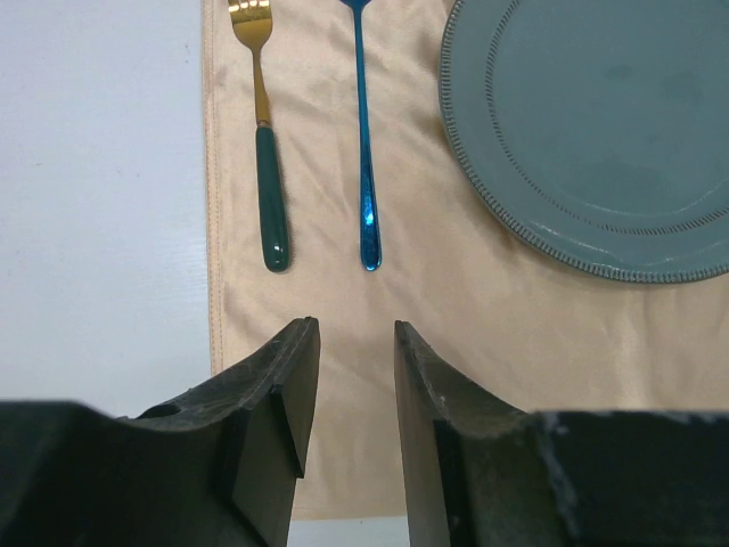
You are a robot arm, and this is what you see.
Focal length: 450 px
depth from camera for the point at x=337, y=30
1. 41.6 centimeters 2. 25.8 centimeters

2

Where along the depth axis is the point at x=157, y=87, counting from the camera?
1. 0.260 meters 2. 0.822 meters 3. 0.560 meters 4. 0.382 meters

1

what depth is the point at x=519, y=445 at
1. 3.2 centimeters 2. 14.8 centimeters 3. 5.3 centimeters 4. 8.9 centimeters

1

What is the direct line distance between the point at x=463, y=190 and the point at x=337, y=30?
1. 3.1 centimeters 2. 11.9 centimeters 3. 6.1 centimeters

2

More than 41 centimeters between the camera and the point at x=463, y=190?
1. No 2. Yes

1

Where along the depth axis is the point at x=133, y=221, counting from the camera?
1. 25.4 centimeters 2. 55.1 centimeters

1

